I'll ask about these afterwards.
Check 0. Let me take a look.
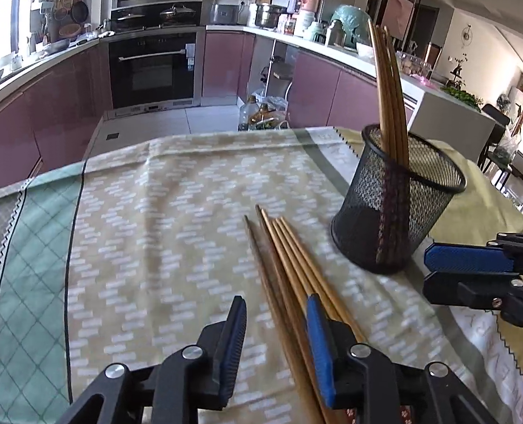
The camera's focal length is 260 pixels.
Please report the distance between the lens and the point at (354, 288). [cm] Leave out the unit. 18.5
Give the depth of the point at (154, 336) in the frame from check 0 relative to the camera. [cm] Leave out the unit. 14.1
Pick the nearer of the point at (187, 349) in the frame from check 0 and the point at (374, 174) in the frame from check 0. point at (187, 349) in the frame from check 0
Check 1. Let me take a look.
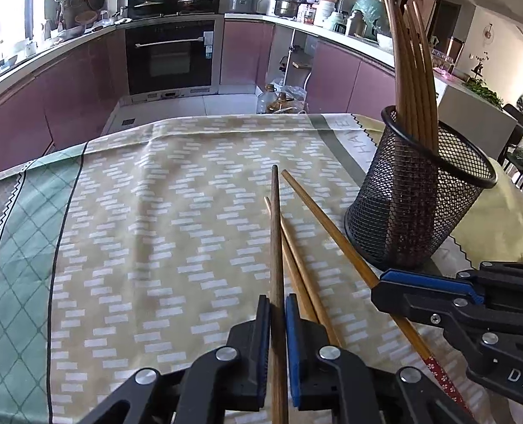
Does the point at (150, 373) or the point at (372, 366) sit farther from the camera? point at (372, 366)
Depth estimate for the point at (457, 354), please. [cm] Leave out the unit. 12.4
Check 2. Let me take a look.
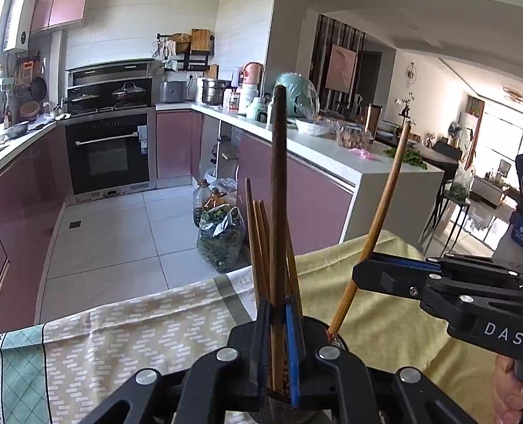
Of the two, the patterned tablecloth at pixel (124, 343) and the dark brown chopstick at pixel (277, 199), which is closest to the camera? dark brown chopstick
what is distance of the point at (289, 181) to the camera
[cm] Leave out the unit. 101.8
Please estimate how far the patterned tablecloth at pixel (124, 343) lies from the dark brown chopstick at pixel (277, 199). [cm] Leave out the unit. 28.3
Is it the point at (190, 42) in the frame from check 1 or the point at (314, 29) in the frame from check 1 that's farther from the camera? point at (190, 42) in the frame from check 1
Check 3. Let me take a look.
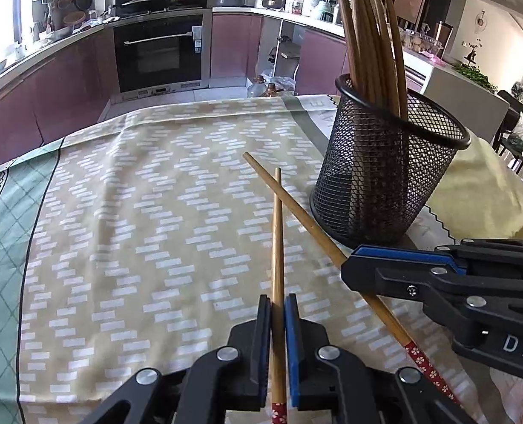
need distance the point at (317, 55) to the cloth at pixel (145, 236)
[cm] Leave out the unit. 120.8
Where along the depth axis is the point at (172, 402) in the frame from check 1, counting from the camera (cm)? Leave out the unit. 6.0
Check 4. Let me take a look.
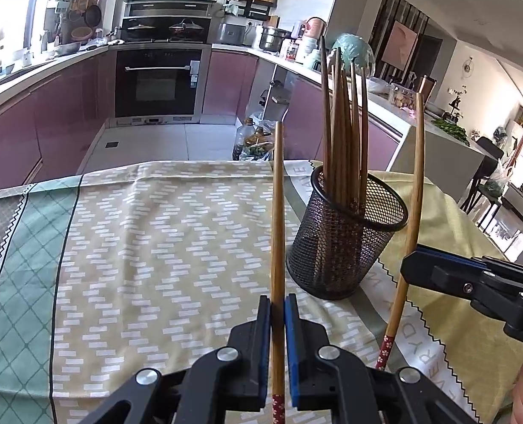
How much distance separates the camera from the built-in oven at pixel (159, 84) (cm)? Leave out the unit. 197.9
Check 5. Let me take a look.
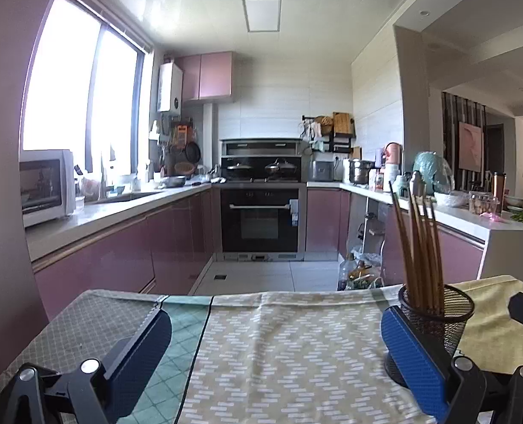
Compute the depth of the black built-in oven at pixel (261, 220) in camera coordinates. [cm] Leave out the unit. 251.5
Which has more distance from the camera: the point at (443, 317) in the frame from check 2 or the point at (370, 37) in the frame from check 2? point at (370, 37) in the frame from check 2
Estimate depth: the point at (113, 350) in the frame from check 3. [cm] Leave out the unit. 10.8
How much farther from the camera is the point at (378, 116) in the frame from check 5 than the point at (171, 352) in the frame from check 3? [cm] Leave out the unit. 202.1
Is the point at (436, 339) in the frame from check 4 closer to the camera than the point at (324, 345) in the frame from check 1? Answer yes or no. no
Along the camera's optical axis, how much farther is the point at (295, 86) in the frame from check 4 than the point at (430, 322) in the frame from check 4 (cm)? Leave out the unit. 110.1
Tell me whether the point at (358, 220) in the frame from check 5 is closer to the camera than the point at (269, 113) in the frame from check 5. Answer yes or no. yes
